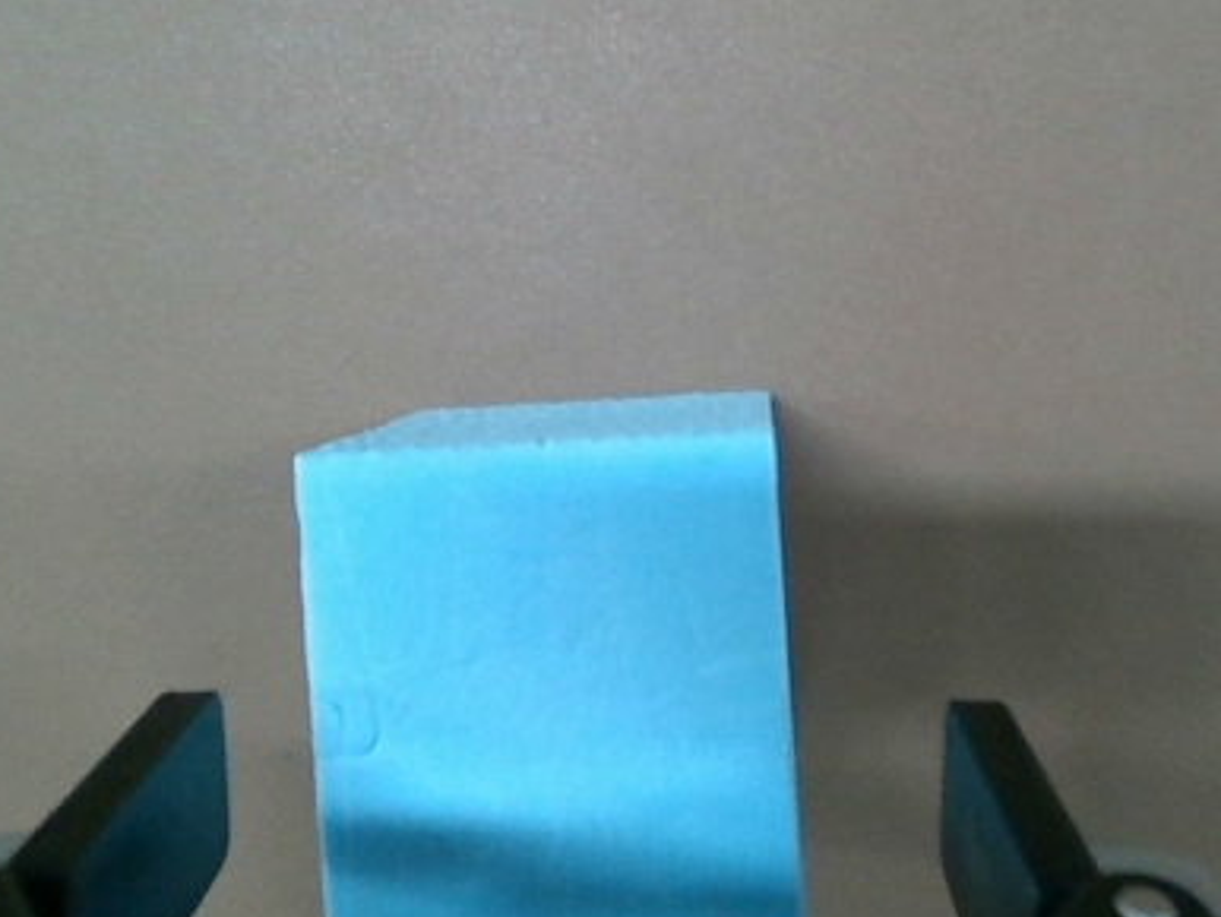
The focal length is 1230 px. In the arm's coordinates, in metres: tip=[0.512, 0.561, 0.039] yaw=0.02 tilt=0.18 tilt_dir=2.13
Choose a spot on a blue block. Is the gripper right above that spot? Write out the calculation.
Blue block: pixel (545, 608)
Where the gripper would land: (595, 725)
Offset right in the picture: about -0.004 m
Offset up in the picture: about 0.020 m
Picture right, in the arm's axes = (cos(yaw), sin(yaw)) = (cos(0.02), sin(0.02)) = (1.000, 0.020)
Picture up, in the arm's axes = (-sin(yaw), cos(yaw)) = (-0.020, 1.000)
Move = offset right * picture right + offset up * picture up = -0.004 * (1.000, 0.020) + 0.020 * (-0.020, 1.000) = (-0.004, 0.020) m
Target = tip + move = (0.512, 0.561) + (-0.004, 0.020) = (0.508, 0.581) m
Length of the move = sqrt((-0.004)^2 + 0.020^2) = 0.02040 m
Lined up (within 0.02 m)? 0.02040 >= 0.02, so no
